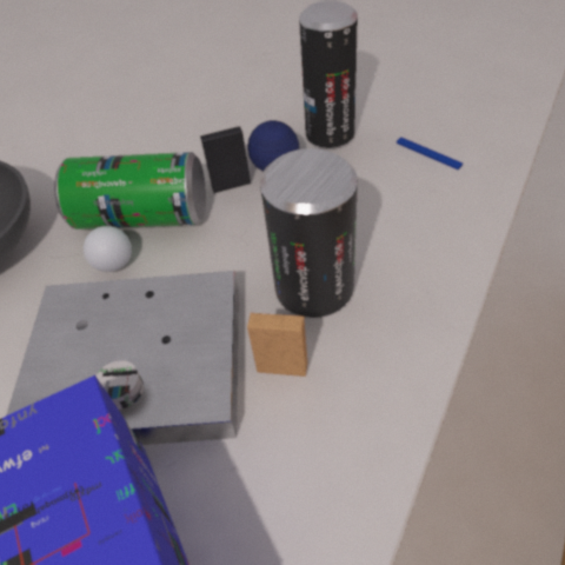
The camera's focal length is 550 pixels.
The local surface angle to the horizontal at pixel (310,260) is 90 degrees.
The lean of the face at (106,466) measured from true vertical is 90 degrees.
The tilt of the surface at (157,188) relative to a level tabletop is 48 degrees.
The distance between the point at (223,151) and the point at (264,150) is 3.9 cm.
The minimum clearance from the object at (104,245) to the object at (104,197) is 0.9 cm.
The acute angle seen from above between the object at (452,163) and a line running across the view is 42 degrees.
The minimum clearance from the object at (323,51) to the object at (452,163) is 4.5 cm.
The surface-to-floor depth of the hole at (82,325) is 0.5 cm.
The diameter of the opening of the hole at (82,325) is 1.0 cm.
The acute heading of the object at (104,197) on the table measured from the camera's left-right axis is 1 degree.
